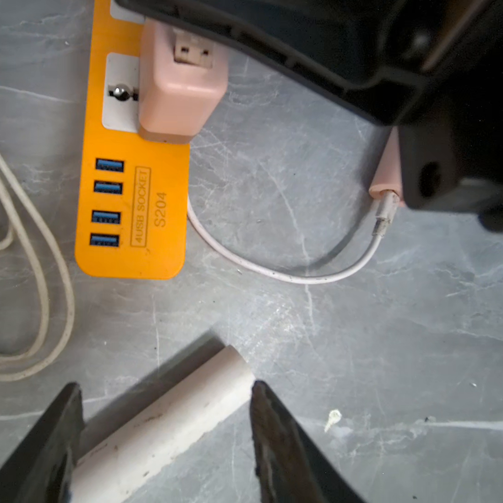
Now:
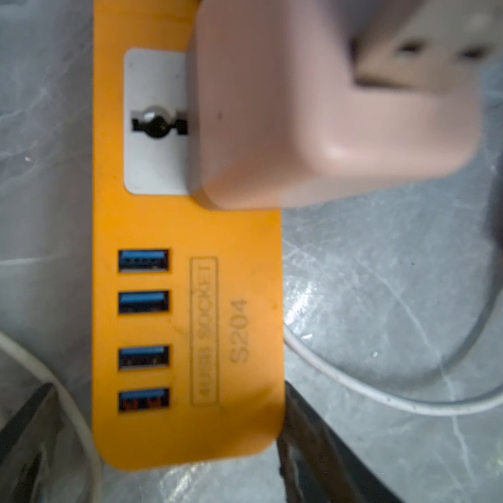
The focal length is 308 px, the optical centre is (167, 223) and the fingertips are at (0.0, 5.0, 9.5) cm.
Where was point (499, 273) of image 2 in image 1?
[363, 206]
